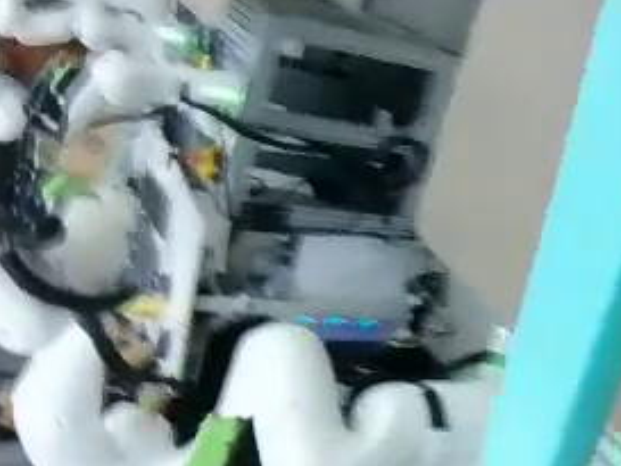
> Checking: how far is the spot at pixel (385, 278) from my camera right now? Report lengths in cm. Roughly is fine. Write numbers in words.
two hundred sixty-six centimetres
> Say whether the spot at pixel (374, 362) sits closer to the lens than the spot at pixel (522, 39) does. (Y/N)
N
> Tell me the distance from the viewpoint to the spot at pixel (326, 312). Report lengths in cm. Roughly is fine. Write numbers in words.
two hundred sixty-six centimetres
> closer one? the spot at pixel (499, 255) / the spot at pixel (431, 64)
the spot at pixel (499, 255)
